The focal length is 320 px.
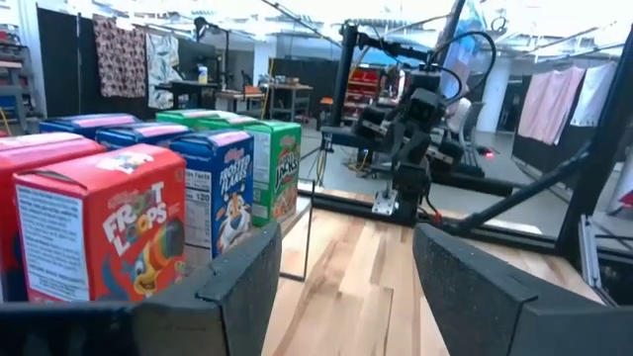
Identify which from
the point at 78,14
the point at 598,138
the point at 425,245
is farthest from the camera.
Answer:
the point at 78,14

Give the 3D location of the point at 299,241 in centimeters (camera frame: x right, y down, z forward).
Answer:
(-4.2, 12.6, 66.9)

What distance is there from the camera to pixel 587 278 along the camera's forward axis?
24.80 inches

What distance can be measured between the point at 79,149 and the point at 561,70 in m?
5.773

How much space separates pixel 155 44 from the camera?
5.655 meters

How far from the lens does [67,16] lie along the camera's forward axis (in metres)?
4.549

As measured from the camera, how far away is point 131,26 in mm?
5384

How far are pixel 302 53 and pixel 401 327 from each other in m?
5.396

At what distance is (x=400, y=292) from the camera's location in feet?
1.764

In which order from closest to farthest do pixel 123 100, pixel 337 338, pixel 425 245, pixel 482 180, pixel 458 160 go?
pixel 425 245 < pixel 337 338 < pixel 458 160 < pixel 482 180 < pixel 123 100

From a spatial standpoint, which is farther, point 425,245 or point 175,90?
point 175,90

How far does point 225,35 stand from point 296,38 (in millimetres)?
1133

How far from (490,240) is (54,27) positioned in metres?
5.992

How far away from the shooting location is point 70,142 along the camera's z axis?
200mm

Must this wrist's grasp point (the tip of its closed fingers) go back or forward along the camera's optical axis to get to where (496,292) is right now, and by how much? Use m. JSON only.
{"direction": "back", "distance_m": 0.045}

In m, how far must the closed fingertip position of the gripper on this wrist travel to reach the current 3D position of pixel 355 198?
0.830

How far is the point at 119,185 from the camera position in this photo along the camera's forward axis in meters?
0.154

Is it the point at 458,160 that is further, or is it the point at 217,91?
the point at 217,91

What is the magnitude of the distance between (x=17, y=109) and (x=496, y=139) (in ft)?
22.568

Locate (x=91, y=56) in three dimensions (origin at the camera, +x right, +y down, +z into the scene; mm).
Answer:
(-3581, -1954, 4982)

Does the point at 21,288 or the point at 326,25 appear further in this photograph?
the point at 326,25

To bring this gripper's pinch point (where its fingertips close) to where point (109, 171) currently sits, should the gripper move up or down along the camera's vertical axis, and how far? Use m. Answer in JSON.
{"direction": "up", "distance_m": 0.024}

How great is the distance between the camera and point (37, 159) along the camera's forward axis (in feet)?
0.566

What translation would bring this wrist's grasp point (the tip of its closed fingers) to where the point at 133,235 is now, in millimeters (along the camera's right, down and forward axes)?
(-109, 10, 59)

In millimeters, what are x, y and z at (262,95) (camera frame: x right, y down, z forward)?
(-936, -1416, 5294)

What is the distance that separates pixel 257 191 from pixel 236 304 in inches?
12.29

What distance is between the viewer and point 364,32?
1259 mm
